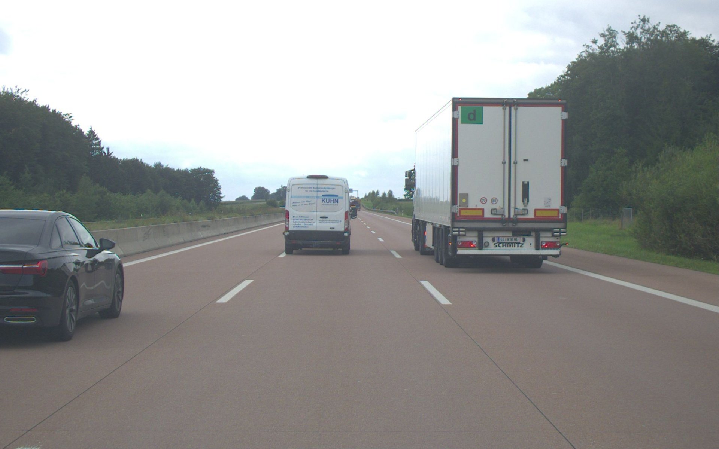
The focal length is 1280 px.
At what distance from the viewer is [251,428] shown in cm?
881

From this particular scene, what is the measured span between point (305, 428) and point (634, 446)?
222 cm

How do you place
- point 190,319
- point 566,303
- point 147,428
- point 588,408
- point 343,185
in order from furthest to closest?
point 343,185 → point 566,303 → point 190,319 → point 588,408 → point 147,428

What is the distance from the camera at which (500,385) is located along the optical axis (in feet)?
36.0

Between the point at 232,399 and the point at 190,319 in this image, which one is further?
the point at 190,319

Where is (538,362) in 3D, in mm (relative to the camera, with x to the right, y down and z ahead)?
(1774, 1389, 12565)

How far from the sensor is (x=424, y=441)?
27.3 ft

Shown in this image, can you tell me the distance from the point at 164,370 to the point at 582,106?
693 inches

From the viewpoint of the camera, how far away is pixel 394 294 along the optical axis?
21.9 metres

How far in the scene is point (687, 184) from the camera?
47.0 m

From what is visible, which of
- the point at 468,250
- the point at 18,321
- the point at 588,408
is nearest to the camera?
the point at 588,408

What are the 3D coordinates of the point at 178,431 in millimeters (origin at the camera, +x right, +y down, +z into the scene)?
(-1195, 1410, 8581)

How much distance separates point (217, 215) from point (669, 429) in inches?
2197

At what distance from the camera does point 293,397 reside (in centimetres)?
1015

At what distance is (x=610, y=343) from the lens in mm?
14398

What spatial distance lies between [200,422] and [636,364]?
16.5 ft

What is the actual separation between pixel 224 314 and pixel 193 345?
382 cm

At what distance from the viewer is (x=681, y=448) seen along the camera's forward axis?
323 inches

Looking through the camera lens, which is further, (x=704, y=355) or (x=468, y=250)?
(x=468, y=250)

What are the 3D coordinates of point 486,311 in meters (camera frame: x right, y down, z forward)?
(1.87, 1.32, 18.60)

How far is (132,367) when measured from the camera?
12009 millimetres

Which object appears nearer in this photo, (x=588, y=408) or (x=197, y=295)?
(x=588, y=408)

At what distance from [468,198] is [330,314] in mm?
10309
